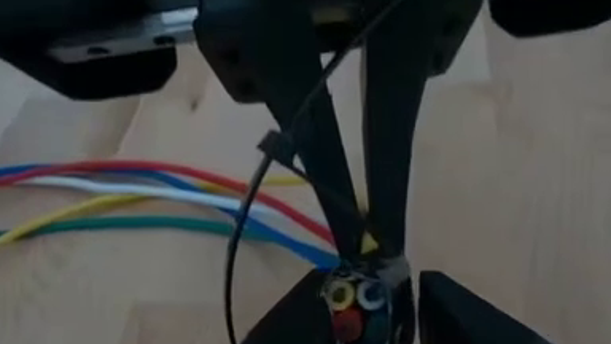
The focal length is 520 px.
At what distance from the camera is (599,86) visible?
0.28 metres

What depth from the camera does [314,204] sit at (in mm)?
261

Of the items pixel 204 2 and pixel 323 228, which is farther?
pixel 323 228

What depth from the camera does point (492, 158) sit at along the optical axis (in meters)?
0.26

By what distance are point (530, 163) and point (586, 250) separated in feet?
0.17

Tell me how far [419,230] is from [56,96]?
0.26 m

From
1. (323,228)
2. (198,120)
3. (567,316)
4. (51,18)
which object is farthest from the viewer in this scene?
(198,120)

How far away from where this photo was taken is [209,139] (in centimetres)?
30.5

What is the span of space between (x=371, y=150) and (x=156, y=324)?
0.496ft

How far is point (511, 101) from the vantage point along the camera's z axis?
286 millimetres

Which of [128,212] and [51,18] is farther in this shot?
[128,212]

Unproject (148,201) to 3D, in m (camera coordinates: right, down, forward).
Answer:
(-0.084, 0.016, 0.282)

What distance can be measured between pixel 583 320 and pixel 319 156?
145 millimetres

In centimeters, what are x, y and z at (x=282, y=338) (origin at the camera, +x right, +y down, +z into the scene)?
(-0.3, 2.4, 7.3)

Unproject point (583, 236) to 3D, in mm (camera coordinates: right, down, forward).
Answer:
(124, 29, 226)

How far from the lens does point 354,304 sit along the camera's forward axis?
0.11 m

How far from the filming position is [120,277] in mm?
253

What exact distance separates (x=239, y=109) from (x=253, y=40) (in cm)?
19.0

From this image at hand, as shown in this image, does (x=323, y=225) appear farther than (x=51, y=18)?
Yes

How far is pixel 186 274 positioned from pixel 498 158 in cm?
16.5

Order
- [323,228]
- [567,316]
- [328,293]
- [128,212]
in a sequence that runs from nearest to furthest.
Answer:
[328,293] < [567,316] < [323,228] < [128,212]

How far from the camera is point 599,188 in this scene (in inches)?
9.48

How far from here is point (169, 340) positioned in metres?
0.23
